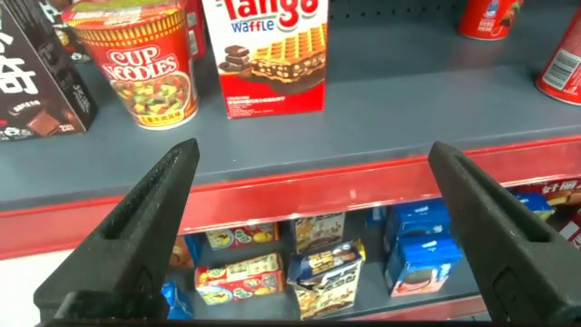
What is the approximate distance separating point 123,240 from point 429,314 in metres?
0.674

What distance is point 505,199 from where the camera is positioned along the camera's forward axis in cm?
8.8

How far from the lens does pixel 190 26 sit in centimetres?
36.2

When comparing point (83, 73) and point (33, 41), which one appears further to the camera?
point (83, 73)

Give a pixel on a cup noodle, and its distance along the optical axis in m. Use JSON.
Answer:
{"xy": [137, 59], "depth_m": 0.235}

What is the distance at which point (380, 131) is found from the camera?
28.3 cm

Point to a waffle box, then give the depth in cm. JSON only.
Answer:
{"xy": [264, 54], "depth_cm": 25.7}

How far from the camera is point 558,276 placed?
67 mm

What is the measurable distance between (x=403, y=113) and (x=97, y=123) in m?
0.316

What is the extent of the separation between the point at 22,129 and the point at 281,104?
0.248 m

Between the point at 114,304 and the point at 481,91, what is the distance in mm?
380

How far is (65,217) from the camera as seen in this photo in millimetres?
233

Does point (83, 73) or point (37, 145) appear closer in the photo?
point (37, 145)

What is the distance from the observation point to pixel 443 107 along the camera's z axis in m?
0.306

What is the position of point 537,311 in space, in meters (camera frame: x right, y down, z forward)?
(0.058, 0.033, 0.068)

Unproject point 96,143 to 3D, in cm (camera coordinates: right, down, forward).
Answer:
(-18.5, -2.3, 28.3)

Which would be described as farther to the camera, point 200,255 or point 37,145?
point 200,255

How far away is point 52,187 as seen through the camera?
0.243 m

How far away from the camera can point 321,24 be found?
246 millimetres
